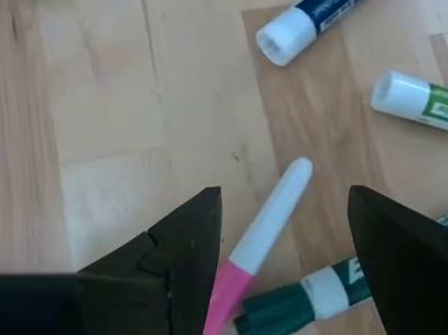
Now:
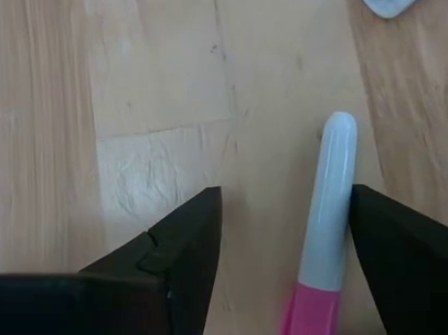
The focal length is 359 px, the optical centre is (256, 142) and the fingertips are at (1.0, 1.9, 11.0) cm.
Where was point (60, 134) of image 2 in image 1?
[29, 163]
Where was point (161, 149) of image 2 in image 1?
[113, 171]
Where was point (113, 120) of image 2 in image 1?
[72, 150]
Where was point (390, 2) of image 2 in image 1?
[281, 55]
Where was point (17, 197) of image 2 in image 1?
out of view
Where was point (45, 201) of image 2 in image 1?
[19, 216]
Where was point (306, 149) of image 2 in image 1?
[225, 166]
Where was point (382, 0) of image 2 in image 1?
[276, 53]
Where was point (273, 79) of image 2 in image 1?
[198, 115]
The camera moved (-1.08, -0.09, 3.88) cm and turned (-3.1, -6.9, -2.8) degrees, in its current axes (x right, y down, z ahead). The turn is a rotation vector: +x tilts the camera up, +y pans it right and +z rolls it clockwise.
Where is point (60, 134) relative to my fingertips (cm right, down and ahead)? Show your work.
Match in image 1: (29, 163)
Lens distortion: small
Corrected for the turn = (29, 163) rotated by (3.1, 6.9, 2.8) degrees = (85, 133)
Disparity in x = 85 - 60 = 25 px
Pixels from centre = 85 - 256 = -171 px
Depth = (focal length * move right - pixels from centre * move ahead) / disparity = (359 * (-1.08) - (-171) * 3.88) / 25 = (-387.72 - (-663.48)) / 25 = 275.76 / 25 = 11.0 cm
Right of the camera = (x - centre x) * depth / focal length = (60 - 256) * 11.0 / 359 = -6.0 cm
Down from the camera = (y - centre y) * depth / focal length = (134 - 142) * 11.0 / 359 = -0.2 cm
Offset = (right, down, depth) - fingertips = (-6.0, -0.2, 11.0) - (1.0, 1.9, 11.0) = (-7.0, -2.1, 0.0) cm
Would closing now pinch that exact spot? no
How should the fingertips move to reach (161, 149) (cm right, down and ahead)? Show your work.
Match in image 1: (113, 171)
Lens distortion: small
Corrected for the turn = (113, 171) rotated by (3.1, 6.9, 2.8) degrees = (161, 145)
Disparity in y = 145 - 149 = -4 px, too small to triangulate
Depth by eye ≈ 11.2 cm
Right of the camera = (x - centre x) * depth / focal length = (161 - 256) * 11.2 / 359 = -3.0 cm
Down from the camera = (y - centre y) * depth / focal length = (149 - 142) * 11.2 / 359 = 0.2 cm
Offset = (right, down, depth) - fingertips = (-3.0, 0.2, 11.2) - (1.0, 1.9, 11.0) = (-4.0, -1.7, 0.2) cm
Would closing now pinch that exact spot? maybe
